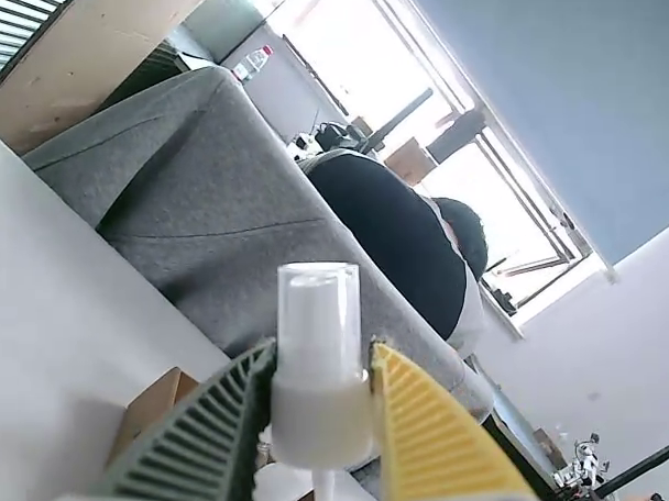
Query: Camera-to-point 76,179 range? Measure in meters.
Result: 0.50
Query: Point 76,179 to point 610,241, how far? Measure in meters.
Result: 2.57
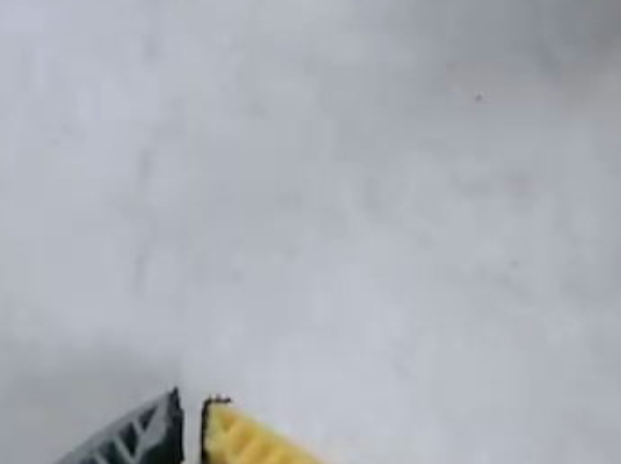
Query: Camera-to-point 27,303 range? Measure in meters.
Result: 0.15
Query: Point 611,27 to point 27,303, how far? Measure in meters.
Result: 0.12
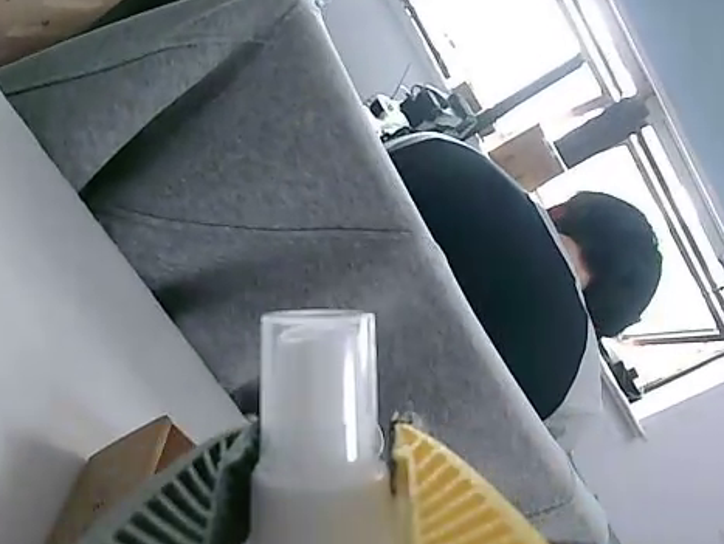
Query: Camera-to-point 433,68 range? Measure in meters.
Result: 2.43
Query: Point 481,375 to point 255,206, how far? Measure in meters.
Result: 0.19
